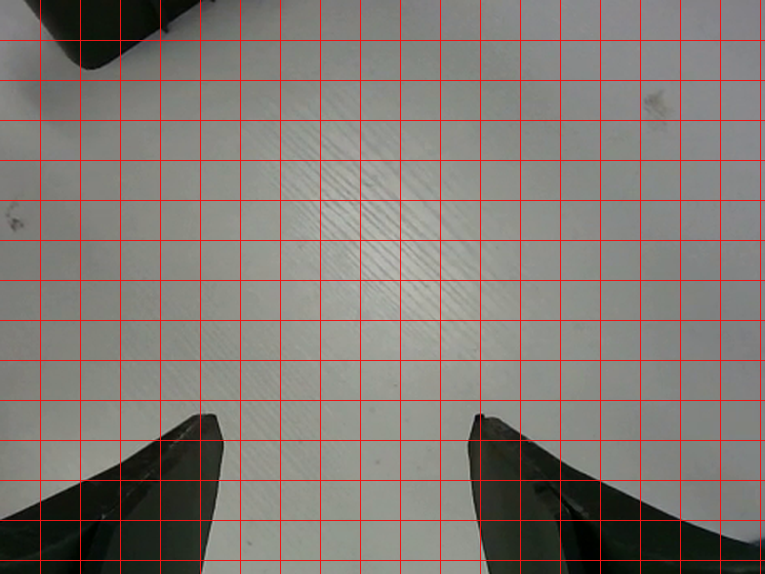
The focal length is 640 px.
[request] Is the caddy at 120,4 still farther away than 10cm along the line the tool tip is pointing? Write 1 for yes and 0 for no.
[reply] 1
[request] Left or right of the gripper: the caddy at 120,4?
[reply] Left
